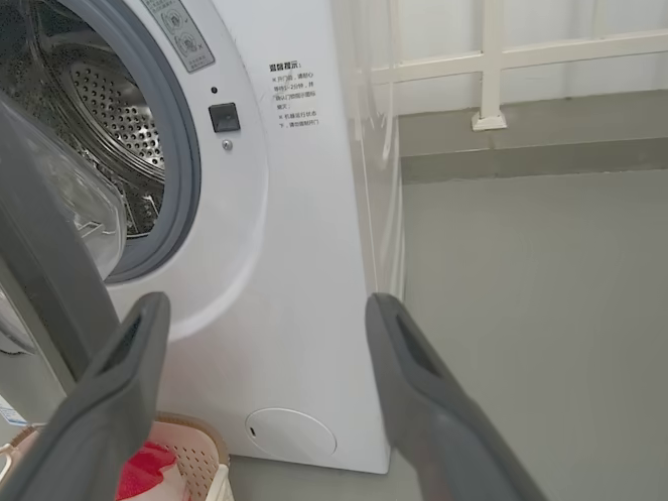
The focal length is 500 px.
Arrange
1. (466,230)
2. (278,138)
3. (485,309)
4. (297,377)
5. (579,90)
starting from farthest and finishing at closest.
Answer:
(579,90), (466,230), (485,309), (297,377), (278,138)

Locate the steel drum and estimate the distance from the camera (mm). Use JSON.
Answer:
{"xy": [91, 98], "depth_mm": 679}

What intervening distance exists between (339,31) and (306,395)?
1.118 ft

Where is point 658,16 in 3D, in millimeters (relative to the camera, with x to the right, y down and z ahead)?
(617, -450, 1017)

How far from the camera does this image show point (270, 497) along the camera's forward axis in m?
0.569

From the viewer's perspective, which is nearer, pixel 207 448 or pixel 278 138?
pixel 278 138

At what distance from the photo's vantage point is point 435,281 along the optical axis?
856 mm

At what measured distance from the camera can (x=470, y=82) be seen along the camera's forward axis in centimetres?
113.2

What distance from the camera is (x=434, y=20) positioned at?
1.043 m

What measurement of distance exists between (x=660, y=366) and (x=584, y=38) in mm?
687

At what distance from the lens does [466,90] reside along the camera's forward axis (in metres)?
1.145

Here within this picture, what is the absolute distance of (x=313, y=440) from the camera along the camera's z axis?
53.7cm

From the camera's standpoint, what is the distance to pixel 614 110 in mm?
1132

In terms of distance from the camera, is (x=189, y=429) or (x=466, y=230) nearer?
(x=189, y=429)

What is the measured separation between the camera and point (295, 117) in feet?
1.074

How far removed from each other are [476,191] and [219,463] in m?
0.796

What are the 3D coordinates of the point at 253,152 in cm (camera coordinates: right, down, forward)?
(-6.0, -7.3, 36.4)

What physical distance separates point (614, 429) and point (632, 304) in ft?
0.749
